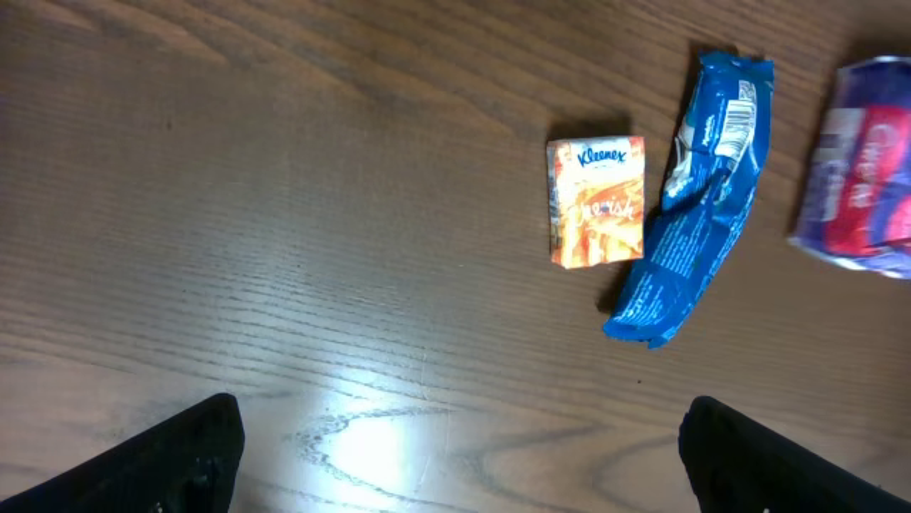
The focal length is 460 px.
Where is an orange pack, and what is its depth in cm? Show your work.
Pixel: (595, 166)
Opposite edges: (595, 139), (600, 263)
Span in the image = √((600 − 595)² + (263 − 139)²) = 124 px
Physical span ≈ 7.2 cm
Distance from the camera = focal length × physical span ÷ span in the image = 460 × 7.2 ÷ 124 = 26.7 cm
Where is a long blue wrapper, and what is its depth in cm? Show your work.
Pixel: (722, 136)
Opposite edges: (649, 345), (751, 60)
Span in the image = √((751 − 649)² + (345 − 60)²) = 303 px
Physical span ≈ 18.8 cm
Distance from the camera = focal length × physical span ÷ span in the image = 460 × 18.8 ÷ 303 = 28.5 cm
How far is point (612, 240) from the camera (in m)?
0.27
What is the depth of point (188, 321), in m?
0.27
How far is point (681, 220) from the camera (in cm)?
28.3
